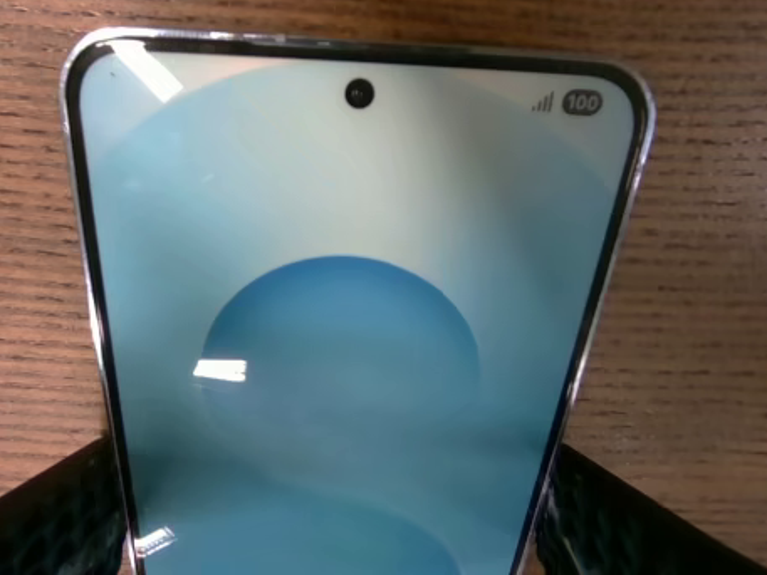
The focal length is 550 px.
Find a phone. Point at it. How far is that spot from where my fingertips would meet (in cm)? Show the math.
Where the fingertips would meet: at (331, 467), depth ≈ 9.5 cm
Phone: at (353, 200), depth ≈ 6.8 cm
Ahead = object depth - fingertip depth = 6.8 - 9.5 = -2.7 cm
Right of the fingertips ≈ 0.3 cm
Down from the fingertips ≈ -4.3 cm
Total distance = √(ahead² + right² + down²) = √((-2.7)² + 0.3² + (-4.3)²) = 5.1 cm
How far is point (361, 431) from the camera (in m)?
0.083
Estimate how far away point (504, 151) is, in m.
0.066
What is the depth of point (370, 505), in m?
0.089
